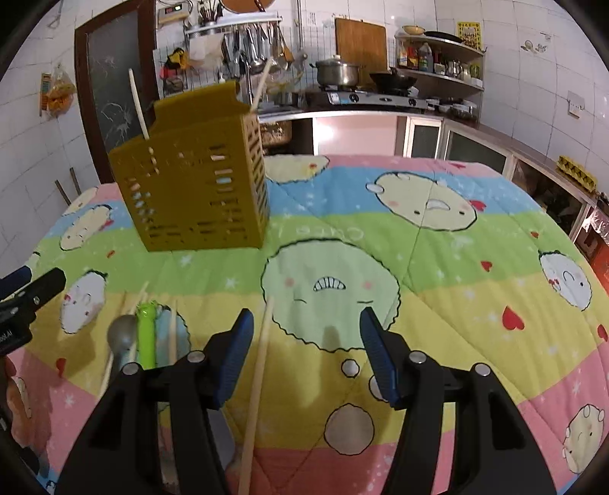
[request] Give the depth of the spoon at pixel (121, 336) relative to the camera. In cm, please. Answer in a sentence.
[reply] As far as I can tell, the spoon at pixel (121, 336) is 14.4 centimetres from the camera.
[request] Give the range difference of the stove at pixel (380, 98) relative to the short handle at pixel (146, 332). In cm, please. Answer in a sentence.
[reply] The front-to-back separation from the short handle at pixel (146, 332) back to the stove at pixel (380, 98) is 89.3 centimetres.
[request] Give me the range from the camera to point (338, 135). In cm, please. Answer in a sentence.
[reply] Point (338, 135) has a depth from the camera of 110.1 centimetres.
[request] how far away is point (499, 208) from the camera in this shot
In cm, please. Answer in a sentence.
[reply] Point (499, 208) has a depth from the camera of 25.1 centimetres.
[request] Point (188, 184) and point (349, 76): which is further from the camera? Answer in a sentence.
[reply] For point (188, 184) versus point (349, 76), the deeper object is point (349, 76).
[request] Compute the norm of the vector from the stove at pixel (380, 98) to the spoon at pixel (121, 336). In cm, please. Answer in a sentence.
[reply] The distance from the stove at pixel (380, 98) to the spoon at pixel (121, 336) is 138.6 centimetres.
[request] Could you estimate how far point (225, 152) is from the camera in cm? Answer in a sentence.
[reply] The camera's distance to point (225, 152) comes out to 17.1 centimetres.
[request] I want to know how far point (341, 327) is from the camera. In cm, please. Answer in a sentence.
[reply] Seen from the camera, point (341, 327) lies at a depth of 15.8 centimetres.
